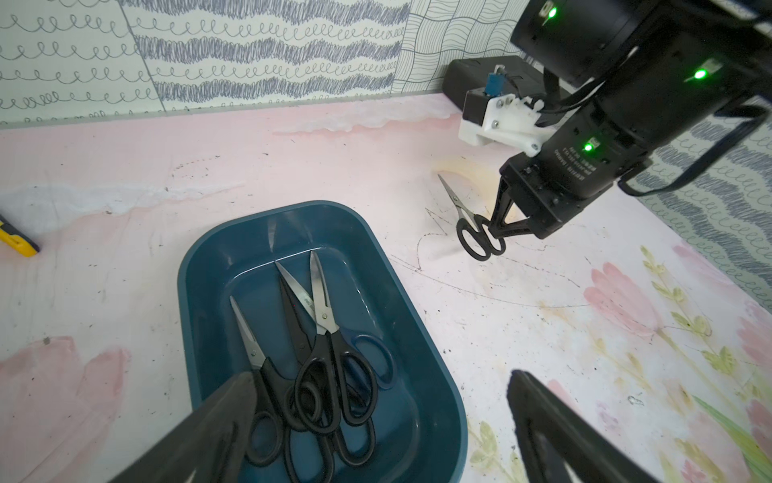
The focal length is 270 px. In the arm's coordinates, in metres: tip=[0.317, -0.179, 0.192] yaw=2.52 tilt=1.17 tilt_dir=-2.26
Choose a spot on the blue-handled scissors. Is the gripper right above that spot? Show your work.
Blue-handled scissors: at (352, 336)
Spot straight below the gripper: (347, 438)
Offset right in the picture ≈ -0.002 m
Offset up in the picture ≈ 0.077 m
Picture right, in the arm's axes = (cos(yaw), sin(yaw)) = (cos(2.52), sin(2.52)) = (-0.813, 0.582)
Picture up, in the arm's axes = (-sin(yaw), cos(yaw)) = (-0.582, -0.813)
Move = offset right × picture right + offset up × picture up = -0.002 × (-0.813, 0.582) + 0.077 × (-0.582, -0.813) = (-0.043, -0.064) m
Goal = tip + move = (0.317, -0.179) + (-0.043, -0.064) = (0.274, -0.243) m
Distance to move = √((-0.043)² + (-0.064)²) = 0.077 m
Lined up (within 0.02 m)? 0.077 ≥ 0.02, so no
